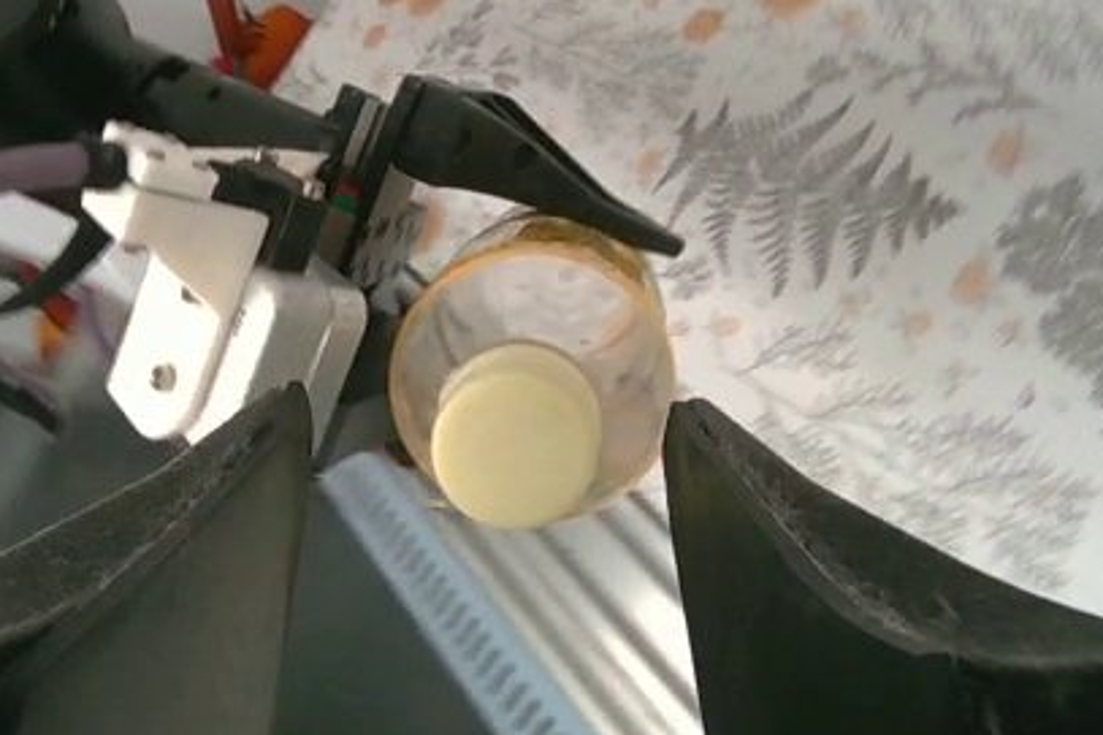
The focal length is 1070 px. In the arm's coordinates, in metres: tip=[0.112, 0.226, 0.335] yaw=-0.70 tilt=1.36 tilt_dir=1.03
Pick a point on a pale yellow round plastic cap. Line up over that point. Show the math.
Pale yellow round plastic cap: at (513, 443)
Going straight down, the gripper lands at: (1058, 635)
Gap right in the image ~ -0.020 m
Gap up in the image ~ 0.007 m
Image right, in the arm's axes = (cos(yaw), sin(yaw)) = (cos(-0.70), sin(-0.70)) = (0.765, -0.644)
Image up, in the arm's axes = (-sin(yaw), cos(yaw)) = (0.644, 0.765)
Move = gap right * image right + gap up * image up = -0.020 * (0.765, -0.644) + 0.007 * (0.644, 0.765) = (-0.011, 0.018) m
Target = tip + move = (0.112, 0.226) + (-0.011, 0.018) = (0.101, 0.244) m
Distance to move = sqrt((-0.011)**2 + 0.018**2) = 0.021 m
Lined up before moving (within 0.02 m)? 0.021 >= 0.02, so no
